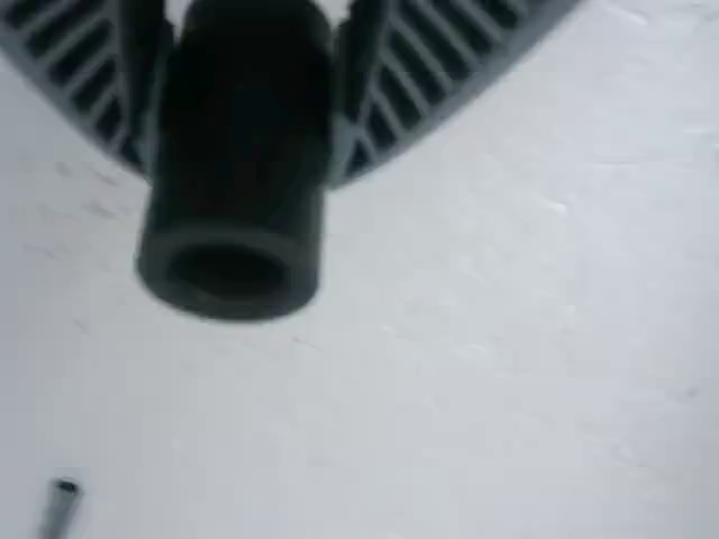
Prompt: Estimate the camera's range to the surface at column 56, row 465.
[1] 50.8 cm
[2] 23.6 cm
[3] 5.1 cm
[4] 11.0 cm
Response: 2

